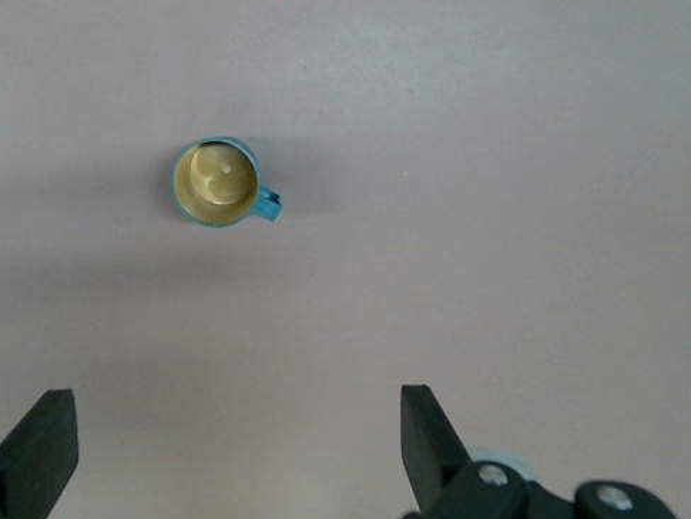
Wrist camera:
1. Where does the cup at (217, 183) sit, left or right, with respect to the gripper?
left
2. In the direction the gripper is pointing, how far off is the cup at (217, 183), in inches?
17.1
